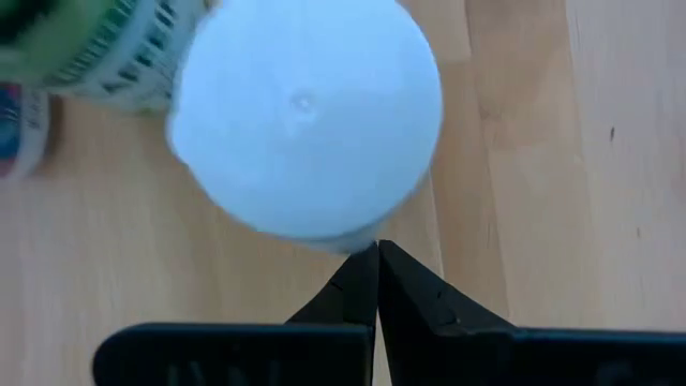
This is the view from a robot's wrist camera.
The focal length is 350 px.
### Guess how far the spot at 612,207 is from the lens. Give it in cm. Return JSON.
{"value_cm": 17.4}

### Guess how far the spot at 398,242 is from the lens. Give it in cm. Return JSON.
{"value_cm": 13.9}

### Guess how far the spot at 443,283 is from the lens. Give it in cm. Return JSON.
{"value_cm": 7.4}

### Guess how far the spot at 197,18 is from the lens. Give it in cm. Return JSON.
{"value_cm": 10.3}

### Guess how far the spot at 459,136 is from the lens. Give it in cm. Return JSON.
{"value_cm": 17.8}

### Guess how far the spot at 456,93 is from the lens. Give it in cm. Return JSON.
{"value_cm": 17.8}

